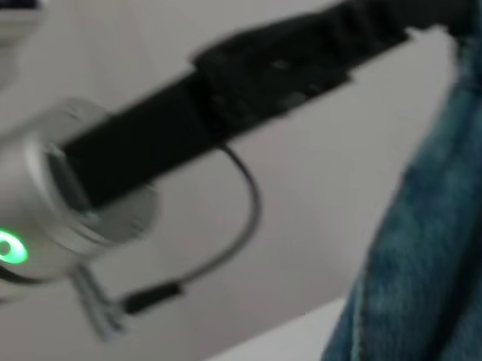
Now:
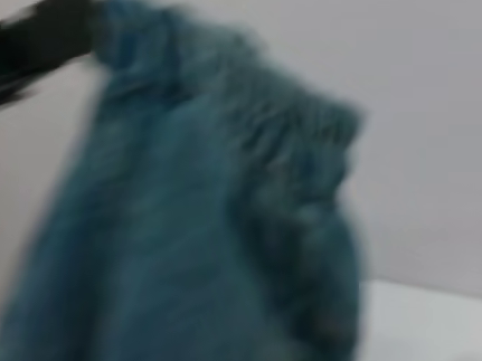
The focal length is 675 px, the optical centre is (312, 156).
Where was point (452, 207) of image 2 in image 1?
out of view
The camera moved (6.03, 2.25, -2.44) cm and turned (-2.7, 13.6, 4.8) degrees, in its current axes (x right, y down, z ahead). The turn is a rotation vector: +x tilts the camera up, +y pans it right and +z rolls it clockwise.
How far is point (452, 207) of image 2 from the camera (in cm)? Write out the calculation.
In image 1: out of view, so can't triangulate
Depth by eye: about 43.6 cm
